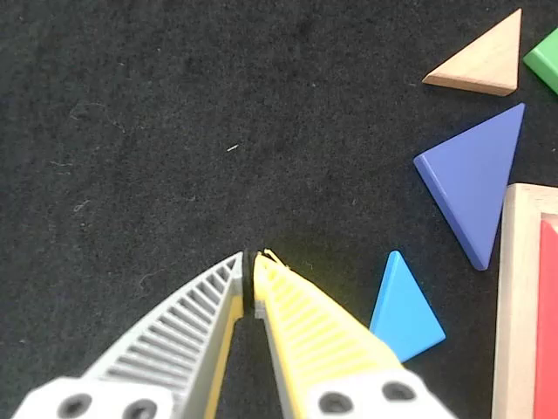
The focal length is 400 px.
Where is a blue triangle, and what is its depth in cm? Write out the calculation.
Location: (403, 308)
Edge pixels: (370, 322), (422, 293)
Span in pixels = sqrt((422 - 370)**2 + (322 - 293)**2) = 60 px
Actual span ~ 2.1 cm
Distance = focal length * actual span / span in pixels = 400 * 2.1 / 60 = 14.0 cm
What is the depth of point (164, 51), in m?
0.163
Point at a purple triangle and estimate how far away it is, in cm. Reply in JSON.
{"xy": [474, 178], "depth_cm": 14.7}
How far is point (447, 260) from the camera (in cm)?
15.0
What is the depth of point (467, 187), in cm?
14.7
